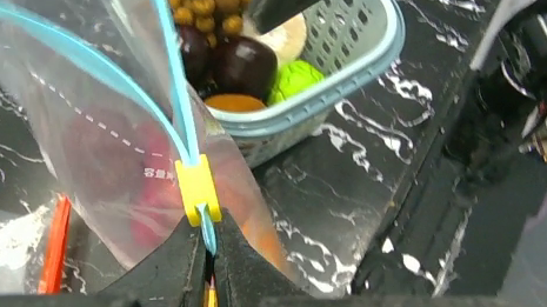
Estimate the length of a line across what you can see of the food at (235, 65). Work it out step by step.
Physical span ≈ 6.3 cm
Edges: (212, 61), (276, 72)
Apparent span = √((276 − 212)² + (72 − 61)²) = 65 px
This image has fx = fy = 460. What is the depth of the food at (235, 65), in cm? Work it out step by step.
Distance = focal length × physical span ÷ apparent span = 460 × 6.3 ÷ 65 = 44.6 cm
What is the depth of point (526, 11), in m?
0.425
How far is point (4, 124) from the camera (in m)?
0.511
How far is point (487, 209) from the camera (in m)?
0.482
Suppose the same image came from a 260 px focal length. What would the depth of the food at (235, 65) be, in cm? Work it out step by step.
Distance = focal length × physical span ÷ apparent span = 260 × 6.3 ÷ 65 = 25.2 cm
